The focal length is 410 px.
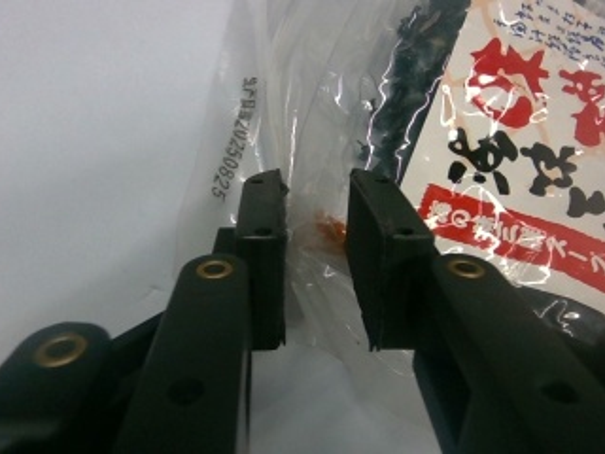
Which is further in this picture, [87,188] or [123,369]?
[87,188]

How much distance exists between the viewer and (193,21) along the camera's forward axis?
0.133 metres

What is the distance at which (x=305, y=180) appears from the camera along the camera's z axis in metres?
0.102

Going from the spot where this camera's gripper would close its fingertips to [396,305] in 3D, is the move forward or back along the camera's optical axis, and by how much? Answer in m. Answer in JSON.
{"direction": "back", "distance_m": 0.028}

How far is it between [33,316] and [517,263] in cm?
11.4

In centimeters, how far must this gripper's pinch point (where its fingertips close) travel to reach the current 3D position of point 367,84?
3.9

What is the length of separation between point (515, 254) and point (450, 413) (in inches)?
1.93

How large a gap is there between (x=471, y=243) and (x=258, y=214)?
0.052 m

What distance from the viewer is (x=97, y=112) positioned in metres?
0.115

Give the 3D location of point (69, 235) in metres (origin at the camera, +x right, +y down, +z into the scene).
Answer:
(-0.059, 0.002, 0.101)

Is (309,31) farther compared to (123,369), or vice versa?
(309,31)

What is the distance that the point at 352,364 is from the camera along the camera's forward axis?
10.1 centimetres

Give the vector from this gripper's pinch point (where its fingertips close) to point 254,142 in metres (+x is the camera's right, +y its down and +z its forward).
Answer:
(-0.014, -0.018, 0.004)

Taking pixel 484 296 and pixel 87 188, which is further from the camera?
pixel 87 188

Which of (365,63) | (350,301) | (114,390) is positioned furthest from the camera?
(365,63)

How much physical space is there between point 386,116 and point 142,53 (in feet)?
0.253

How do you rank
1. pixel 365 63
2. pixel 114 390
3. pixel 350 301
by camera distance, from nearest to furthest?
pixel 114 390 → pixel 350 301 → pixel 365 63

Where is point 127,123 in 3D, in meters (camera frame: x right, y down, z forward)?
(-0.050, -0.029, 0.115)

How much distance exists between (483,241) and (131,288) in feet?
0.282

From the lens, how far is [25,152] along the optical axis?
0.107 m

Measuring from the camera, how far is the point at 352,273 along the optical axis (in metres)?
0.096

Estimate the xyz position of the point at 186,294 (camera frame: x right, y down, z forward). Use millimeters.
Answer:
(-19, 11, 67)

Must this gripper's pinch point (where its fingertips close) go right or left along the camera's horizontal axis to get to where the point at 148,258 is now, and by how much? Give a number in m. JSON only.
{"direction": "left", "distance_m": 0.040}

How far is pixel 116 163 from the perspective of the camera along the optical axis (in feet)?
0.360

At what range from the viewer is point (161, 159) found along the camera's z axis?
112 mm

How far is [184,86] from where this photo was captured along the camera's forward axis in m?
0.123

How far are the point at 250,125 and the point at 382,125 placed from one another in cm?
3.6
